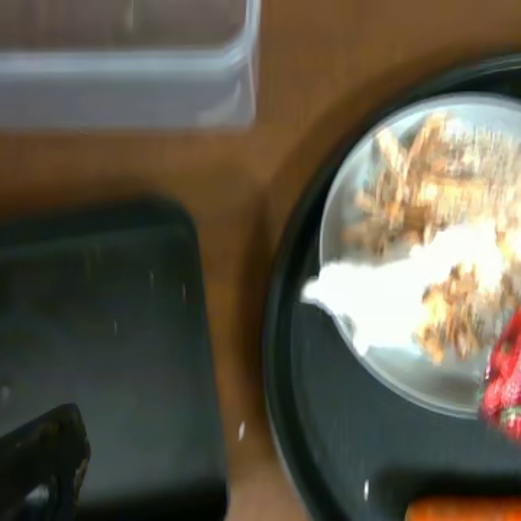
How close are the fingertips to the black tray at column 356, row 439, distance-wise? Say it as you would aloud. Twenty centimetres.
